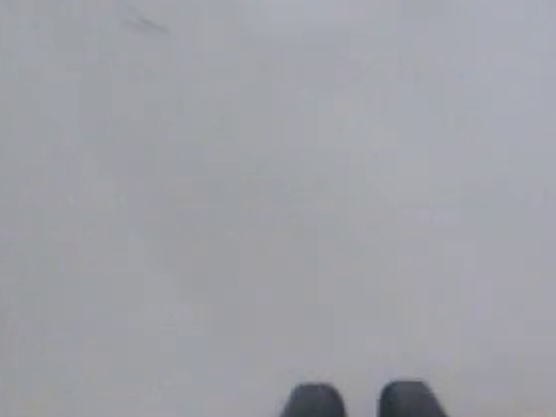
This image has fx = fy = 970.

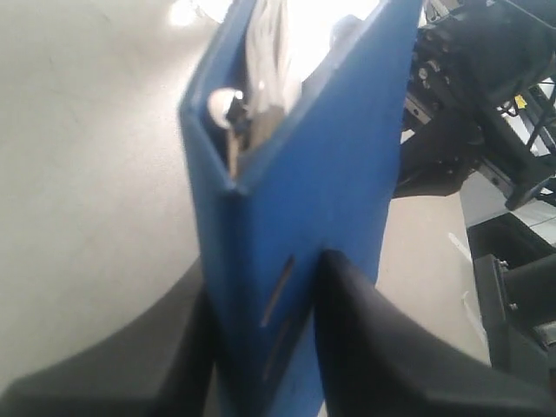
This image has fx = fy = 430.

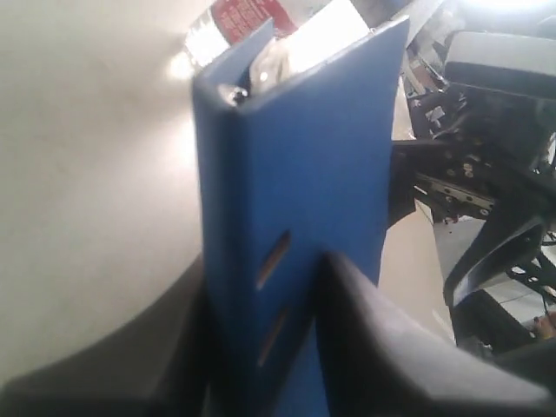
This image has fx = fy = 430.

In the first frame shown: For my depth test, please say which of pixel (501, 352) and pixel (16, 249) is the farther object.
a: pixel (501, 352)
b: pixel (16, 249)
a
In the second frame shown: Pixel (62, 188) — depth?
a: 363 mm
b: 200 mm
b
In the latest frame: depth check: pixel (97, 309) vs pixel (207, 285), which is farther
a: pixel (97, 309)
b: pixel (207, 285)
a
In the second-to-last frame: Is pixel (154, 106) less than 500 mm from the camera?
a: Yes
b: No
a
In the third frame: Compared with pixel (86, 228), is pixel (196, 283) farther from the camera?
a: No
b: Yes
a
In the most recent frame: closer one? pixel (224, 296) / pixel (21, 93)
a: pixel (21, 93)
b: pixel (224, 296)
b
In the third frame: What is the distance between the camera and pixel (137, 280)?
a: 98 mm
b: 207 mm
b
